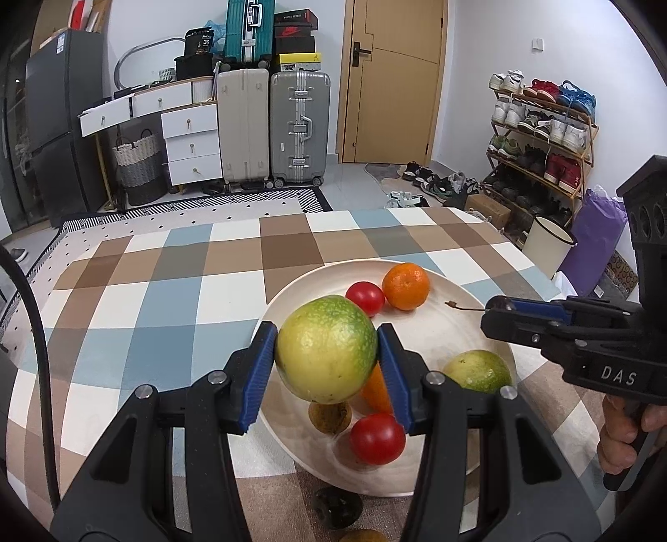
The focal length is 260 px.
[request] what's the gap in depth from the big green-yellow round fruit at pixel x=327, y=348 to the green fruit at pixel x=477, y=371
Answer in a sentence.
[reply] It's 3.9 centimetres farther away.
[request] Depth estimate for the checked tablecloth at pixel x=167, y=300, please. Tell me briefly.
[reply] 25.0 centimetres from the camera.
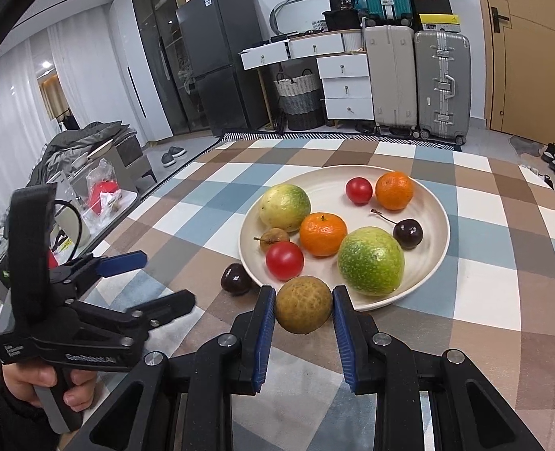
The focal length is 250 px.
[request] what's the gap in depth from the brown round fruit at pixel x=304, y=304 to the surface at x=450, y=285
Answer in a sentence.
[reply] It's 6.6 centimetres farther away.
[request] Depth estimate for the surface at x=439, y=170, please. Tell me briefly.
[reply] 31.9 centimetres from the camera.
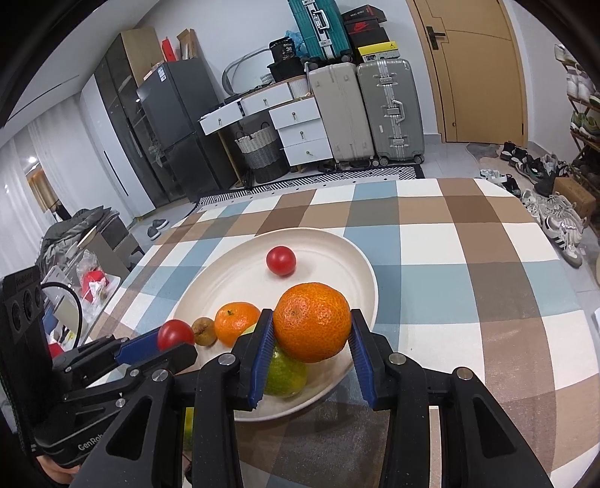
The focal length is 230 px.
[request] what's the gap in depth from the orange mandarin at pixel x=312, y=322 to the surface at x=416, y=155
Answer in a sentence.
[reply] It's 162.2 centimetres farther away.
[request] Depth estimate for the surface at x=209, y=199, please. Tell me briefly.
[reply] 251.3 centimetres from the camera.
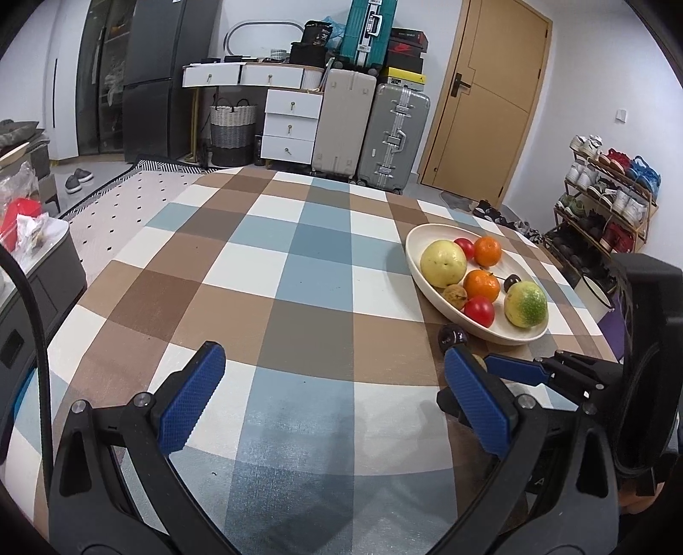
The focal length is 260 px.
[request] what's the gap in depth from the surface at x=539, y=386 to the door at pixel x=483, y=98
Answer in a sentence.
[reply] It's 189.2 centimetres farther away.
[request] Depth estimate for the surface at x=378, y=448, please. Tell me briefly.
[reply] 14.9 centimetres from the camera.
